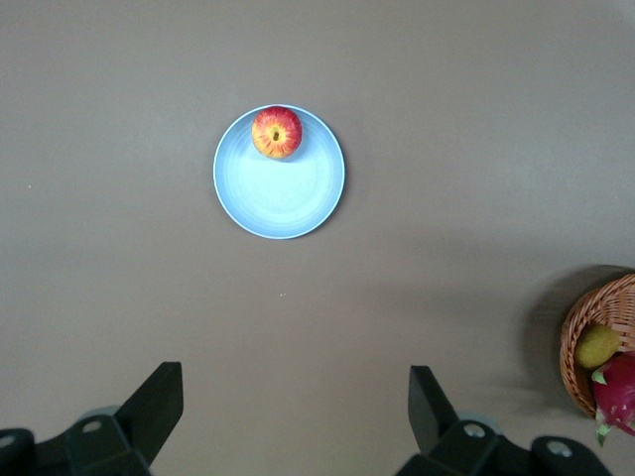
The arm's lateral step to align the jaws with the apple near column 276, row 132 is 52 millimetres left.
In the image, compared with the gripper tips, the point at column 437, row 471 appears lower.
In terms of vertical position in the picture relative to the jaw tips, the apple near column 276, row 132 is further up.
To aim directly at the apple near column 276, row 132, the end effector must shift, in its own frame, up.
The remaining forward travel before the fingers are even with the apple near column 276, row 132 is 386 millimetres.
